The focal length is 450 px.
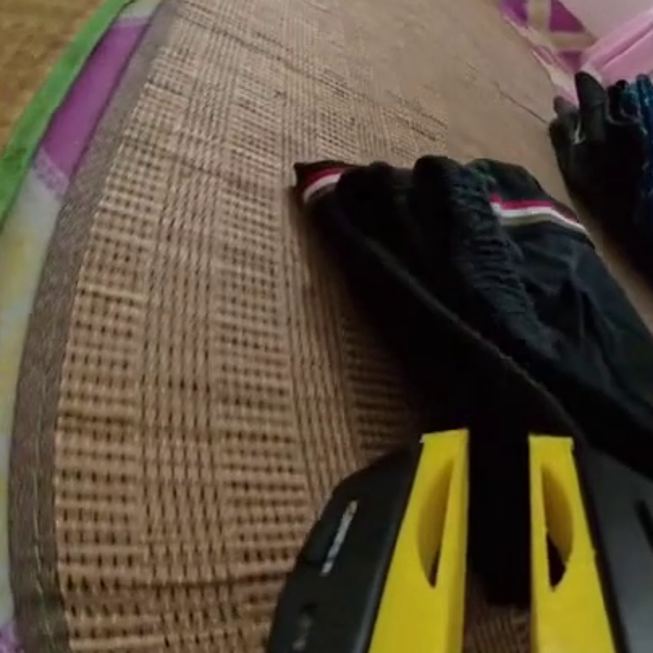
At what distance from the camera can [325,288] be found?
247mm

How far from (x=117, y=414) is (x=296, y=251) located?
0.414ft

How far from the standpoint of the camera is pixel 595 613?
2.12 inches

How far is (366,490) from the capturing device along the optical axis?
0.318ft

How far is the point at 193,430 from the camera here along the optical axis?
0.17 meters

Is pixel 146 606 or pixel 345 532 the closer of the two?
pixel 345 532

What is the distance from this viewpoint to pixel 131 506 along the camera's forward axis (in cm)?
14.4

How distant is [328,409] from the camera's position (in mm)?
206

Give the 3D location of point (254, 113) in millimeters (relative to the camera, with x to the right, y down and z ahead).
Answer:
(-55, -138, 298)

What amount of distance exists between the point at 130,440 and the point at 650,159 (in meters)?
0.67

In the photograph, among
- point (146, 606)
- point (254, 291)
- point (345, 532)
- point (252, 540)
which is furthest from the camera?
point (254, 291)

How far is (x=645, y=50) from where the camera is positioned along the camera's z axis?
1440 mm

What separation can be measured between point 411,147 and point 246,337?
257 mm

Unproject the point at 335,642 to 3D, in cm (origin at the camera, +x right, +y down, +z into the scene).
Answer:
(-0.2, 5.0, 6.3)

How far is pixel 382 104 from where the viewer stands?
403 mm

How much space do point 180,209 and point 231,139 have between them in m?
0.07

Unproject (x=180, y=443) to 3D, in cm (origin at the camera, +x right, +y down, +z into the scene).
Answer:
(-5.5, 3.9, 16.6)

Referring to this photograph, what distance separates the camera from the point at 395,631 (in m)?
0.06

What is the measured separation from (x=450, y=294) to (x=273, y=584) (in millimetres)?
138

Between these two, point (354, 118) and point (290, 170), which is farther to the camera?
point (354, 118)

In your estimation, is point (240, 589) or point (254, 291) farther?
point (254, 291)

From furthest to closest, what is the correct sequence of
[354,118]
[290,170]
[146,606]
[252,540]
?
[354,118]
[290,170]
[252,540]
[146,606]

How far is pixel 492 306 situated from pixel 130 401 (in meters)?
0.15
